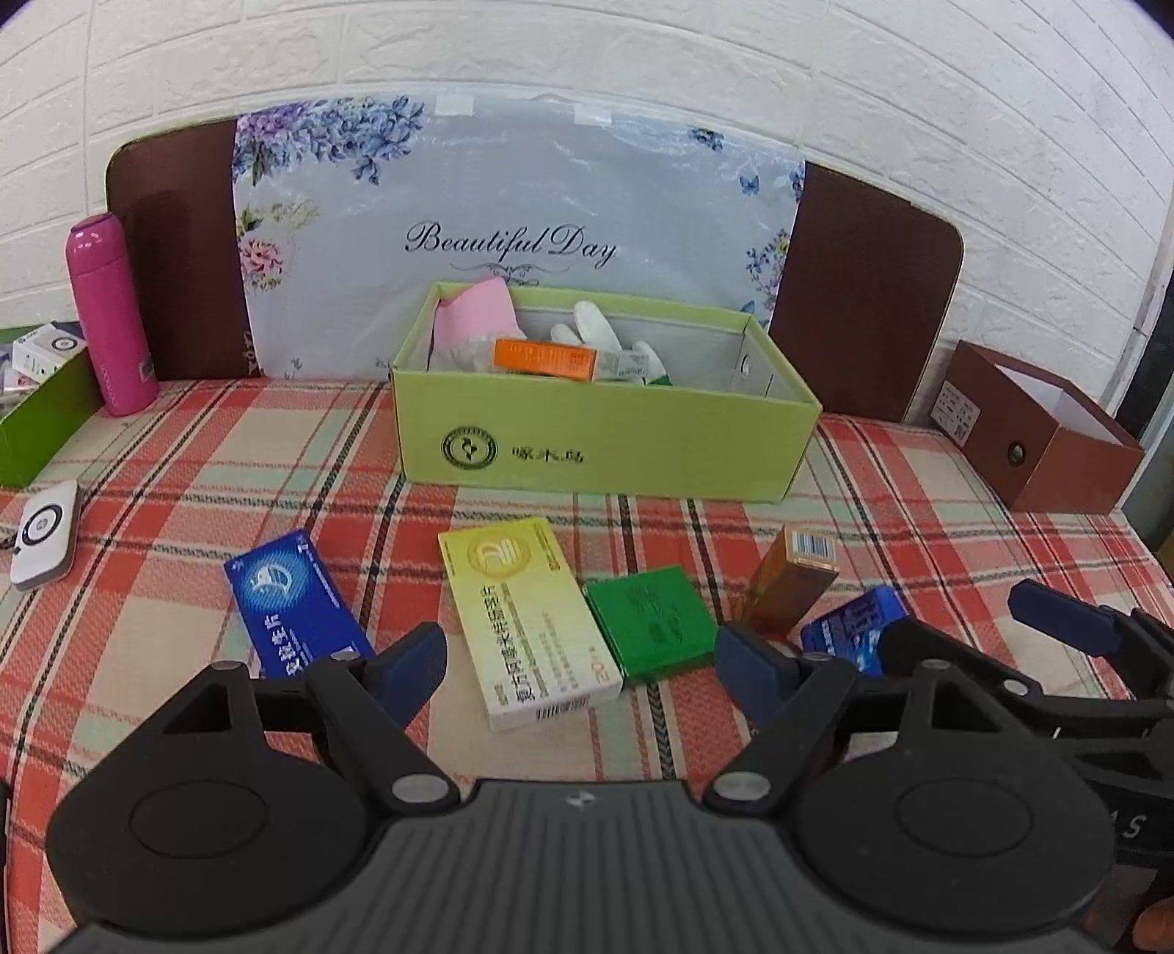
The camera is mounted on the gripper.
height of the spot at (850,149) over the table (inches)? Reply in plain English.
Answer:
It's 10.2 inches up.
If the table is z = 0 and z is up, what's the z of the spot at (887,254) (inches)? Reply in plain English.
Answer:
Its height is 6.8 inches.
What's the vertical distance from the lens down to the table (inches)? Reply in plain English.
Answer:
The camera is at 9.6 inches.
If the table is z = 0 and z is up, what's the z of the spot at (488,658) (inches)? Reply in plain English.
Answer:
It's 0.7 inches up.
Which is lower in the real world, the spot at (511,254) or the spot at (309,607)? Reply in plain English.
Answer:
The spot at (309,607) is lower.
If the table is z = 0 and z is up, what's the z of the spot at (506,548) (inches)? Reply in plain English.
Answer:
Its height is 0.7 inches.
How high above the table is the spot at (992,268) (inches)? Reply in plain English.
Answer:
Its height is 7.9 inches.
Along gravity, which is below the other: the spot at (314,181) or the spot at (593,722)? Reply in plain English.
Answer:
The spot at (593,722) is lower.
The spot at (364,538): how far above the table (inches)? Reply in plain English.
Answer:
It's 0.0 inches up.
